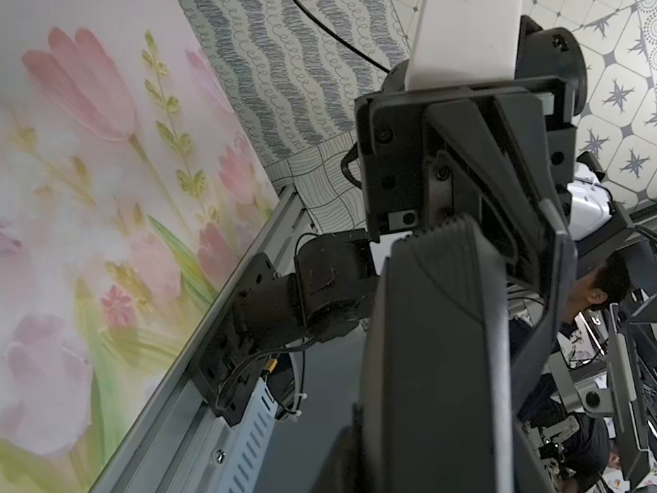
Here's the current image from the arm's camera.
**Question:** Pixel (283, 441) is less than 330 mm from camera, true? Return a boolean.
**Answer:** False

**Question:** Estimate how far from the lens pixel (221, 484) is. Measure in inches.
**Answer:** 17.3

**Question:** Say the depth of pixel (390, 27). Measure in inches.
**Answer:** 26.9

